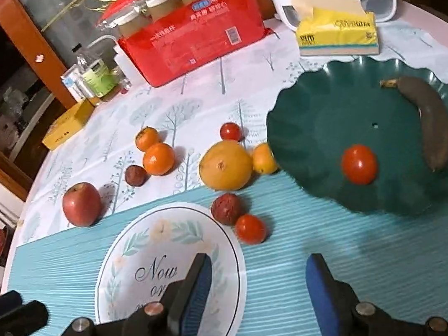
<question>If this photo is mirrored horizontally, which side of the apple at pixel (81, 204) will the big yellow-orange citrus at pixel (225, 165) be on, left or right?</question>
<answer>Left.</answer>
<question>To swap the places of the brown overripe banana at pixel (427, 118) and the small tomato at pixel (251, 229), which way in the image must the small tomato at pixel (251, 229) move, left or right?</question>
<answer>Right.</answer>
<question>Would a sleeve tailored to the small tomato at pixel (251, 229) be too loose on the apple at pixel (81, 204)?</question>
<answer>No.</answer>
<question>Which would you need a bigger bag to carry, the small tomato at pixel (251, 229) or the big yellow-orange citrus at pixel (225, 165)?</question>
<answer>The big yellow-orange citrus.</answer>
<question>If the robot turned its wrist camera as little as possible so that the apple at pixel (81, 204) ended up dead centre, would it turn right or left?</question>
<answer>Left.</answer>
<question>With x increasing rightward, is the step dx from the green dish at pixel (299, 139) to the image centre positive?</question>
<answer>No.</answer>
